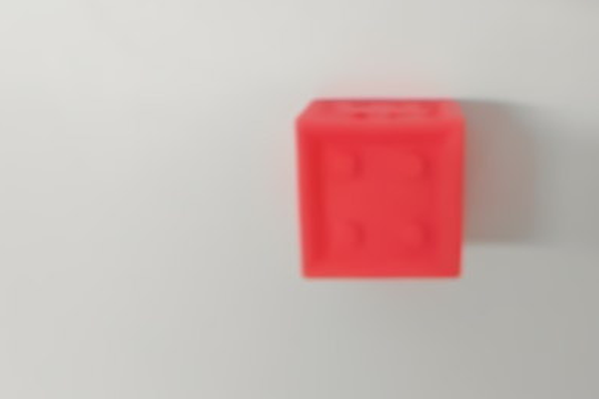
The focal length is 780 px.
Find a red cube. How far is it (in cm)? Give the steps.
Pixel: (378, 160)
Edges: (299, 188), (462, 188)
Apparent span = 462 - 299 = 163 px
Actual span ≈ 5.3 cm
Depth = focal length * actual span / apparent span = 780 * 5.3 / 163 = 25.4 cm
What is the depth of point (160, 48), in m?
0.29
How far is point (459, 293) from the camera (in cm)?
31.4
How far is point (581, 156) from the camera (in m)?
0.30
